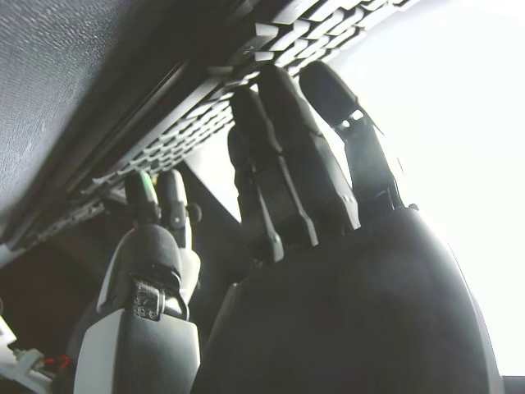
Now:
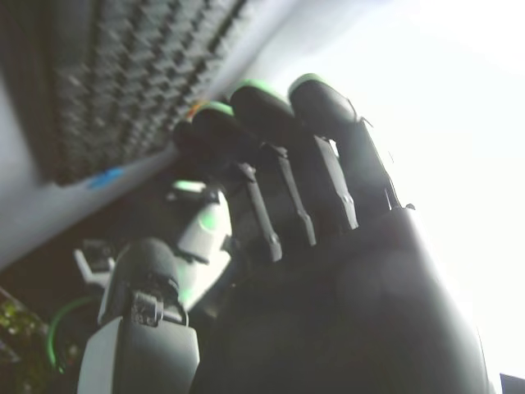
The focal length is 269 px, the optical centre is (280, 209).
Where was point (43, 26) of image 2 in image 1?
[109, 161]
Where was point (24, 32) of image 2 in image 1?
[92, 165]
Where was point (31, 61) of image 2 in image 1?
[81, 178]
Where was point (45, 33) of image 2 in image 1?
[107, 164]
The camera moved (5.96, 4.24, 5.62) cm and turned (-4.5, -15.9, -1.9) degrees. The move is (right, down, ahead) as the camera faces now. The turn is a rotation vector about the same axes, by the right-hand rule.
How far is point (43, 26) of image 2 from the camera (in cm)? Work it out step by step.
Same point in image 1: (109, 161)
Lens distortion: too large to triangulate
Depth ~ 12.4 cm
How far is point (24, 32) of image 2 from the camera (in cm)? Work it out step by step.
Same point in image 1: (92, 165)
Lens distortion: too large to triangulate
Depth ~ 12.3 cm
